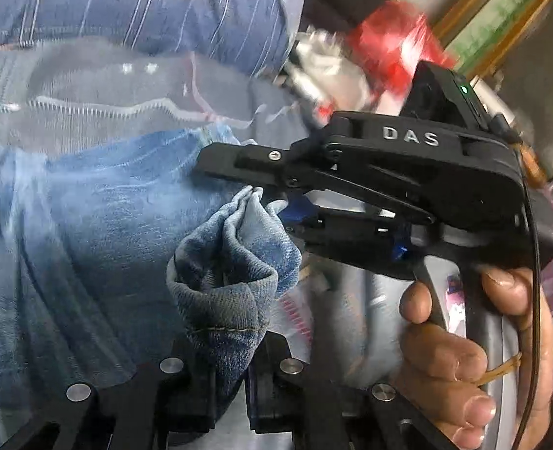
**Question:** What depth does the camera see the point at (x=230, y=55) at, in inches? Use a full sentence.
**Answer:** The point at (x=230, y=55) lies at roughly 19 in from the camera.

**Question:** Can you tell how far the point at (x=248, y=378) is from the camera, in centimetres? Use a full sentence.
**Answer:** Along the camera's viewing axis, the point at (x=248, y=378) is 8 cm out.

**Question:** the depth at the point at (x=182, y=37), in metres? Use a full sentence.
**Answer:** Along the camera's viewing axis, the point at (x=182, y=37) is 0.39 m out.

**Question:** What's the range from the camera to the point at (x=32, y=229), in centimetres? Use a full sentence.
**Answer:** From where the picture was taken, the point at (x=32, y=229) is about 12 cm away.

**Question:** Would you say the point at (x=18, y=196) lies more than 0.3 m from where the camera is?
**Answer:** no

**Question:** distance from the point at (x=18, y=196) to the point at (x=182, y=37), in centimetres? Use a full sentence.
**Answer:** The estimated distance from the point at (x=182, y=37) to the point at (x=18, y=196) is 38 cm.

